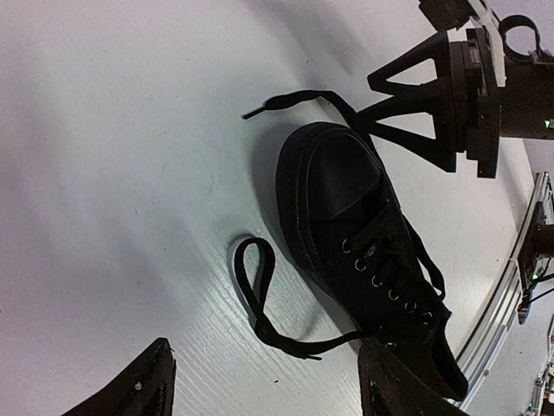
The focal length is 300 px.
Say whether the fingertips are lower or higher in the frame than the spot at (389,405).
In the frame, the fingertips appear higher than the spot at (389,405).

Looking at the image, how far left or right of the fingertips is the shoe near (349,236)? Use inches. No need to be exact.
Approximately 2 inches to the right.

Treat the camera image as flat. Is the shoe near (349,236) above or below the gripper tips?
The shoe near (349,236) appears above the gripper tips in the camera image.

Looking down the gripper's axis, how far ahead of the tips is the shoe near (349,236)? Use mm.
Around 77 millimeters forward.

